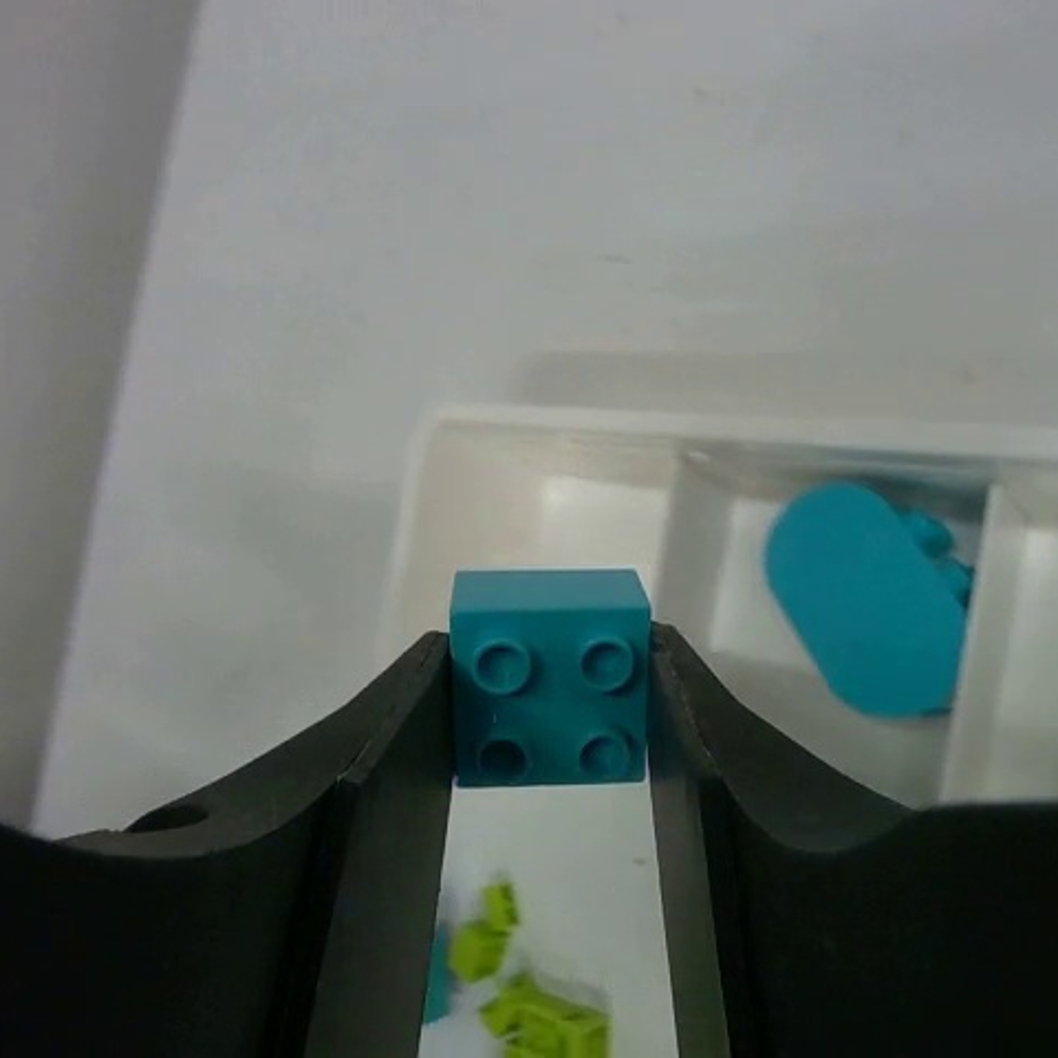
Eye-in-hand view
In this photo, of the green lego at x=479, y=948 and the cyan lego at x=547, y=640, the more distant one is the green lego.
